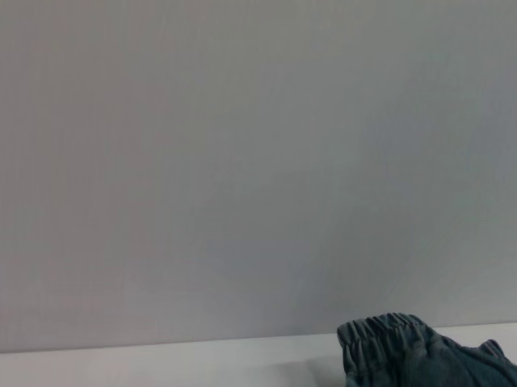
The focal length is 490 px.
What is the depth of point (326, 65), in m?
0.34
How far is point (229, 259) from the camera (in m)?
0.40
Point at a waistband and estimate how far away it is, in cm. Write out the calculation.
Location: (372, 342)
Endpoints: (343, 349), (433, 331)
Apparent size = √((433 − 343)² + (349 − 331)²) = 92 px
Real size ≈ 7.2 cm
Distance from the camera = focal length × real size ÷ apparent size = 490 × 7.2 ÷ 92 = 38.3 cm
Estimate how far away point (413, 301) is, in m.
0.51
